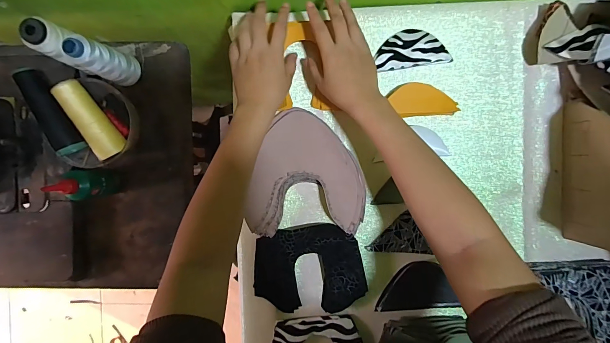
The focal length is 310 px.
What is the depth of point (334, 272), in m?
0.459
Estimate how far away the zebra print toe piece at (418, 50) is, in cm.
45.7
